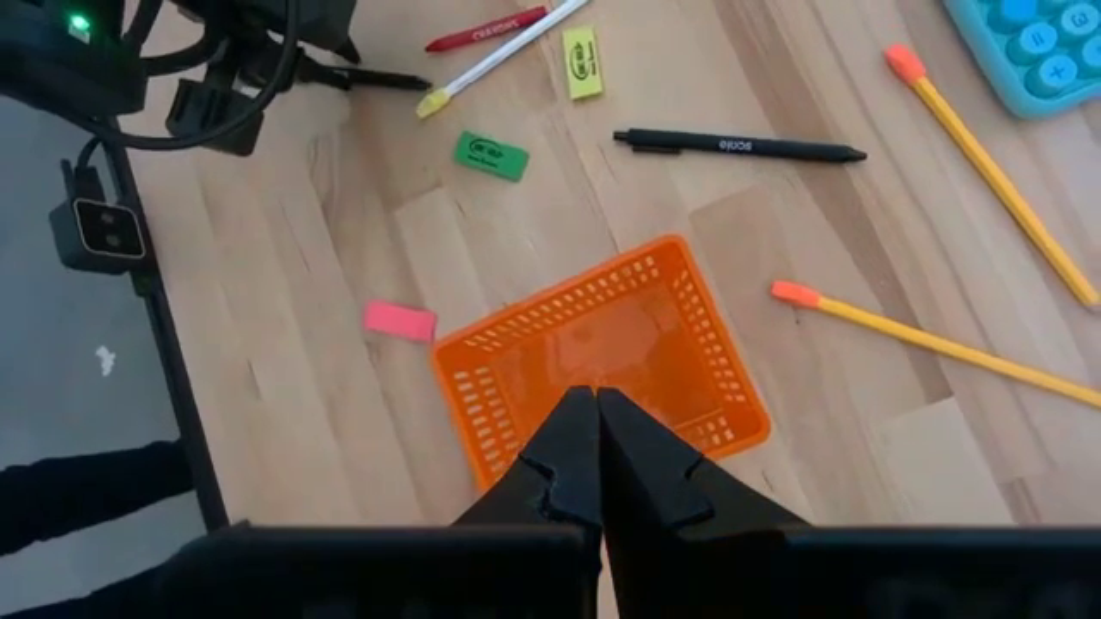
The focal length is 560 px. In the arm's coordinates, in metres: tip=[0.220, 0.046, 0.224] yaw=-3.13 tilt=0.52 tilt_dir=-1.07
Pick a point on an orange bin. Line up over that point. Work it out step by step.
Orange bin: at (601, 372)
Where the gripper would land: (662, 379)
Gap right in the picture ≈ -0.037 m
Gap up in the picture ≈ 0.004 m
Picture right, in the arm's axes = (cos(yaw), sin(yaw)) = (cos(-3.13), sin(-3.13)) = (-1.000, -0.012)
Picture up, in the arm's axes = (-sin(yaw), cos(yaw)) = (0.012, -1.000)
Move = gap right * picture right + gap up * picture up = -0.037 * (-1.000, -0.012) + 0.004 * (0.012, -1.000) = (0.037, -0.004) m
New position = tip + move = (0.220, 0.046) + (0.037, -0.004) = (0.257, 0.042) m
Distance to move = sqrt(0.037^2 + (-0.004)^2) = 0.037 m
Lined up before the move (within 0.02 m)? 0.037 >= 0.02, so no
